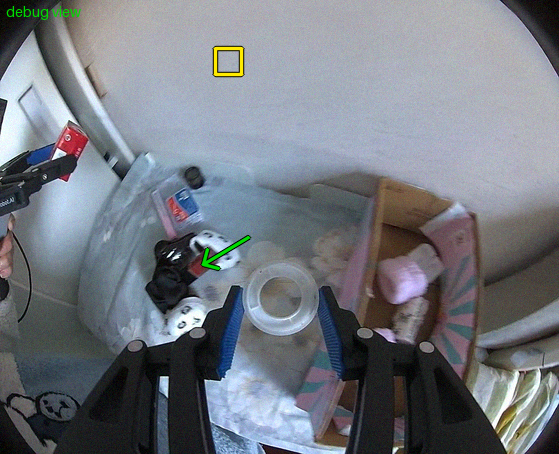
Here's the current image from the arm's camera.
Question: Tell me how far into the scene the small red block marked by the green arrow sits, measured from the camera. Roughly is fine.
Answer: About 27 cm.

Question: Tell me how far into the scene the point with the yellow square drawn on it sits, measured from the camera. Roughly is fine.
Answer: About 18 cm.

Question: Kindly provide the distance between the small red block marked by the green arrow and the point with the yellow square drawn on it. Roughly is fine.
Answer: About 26 cm.

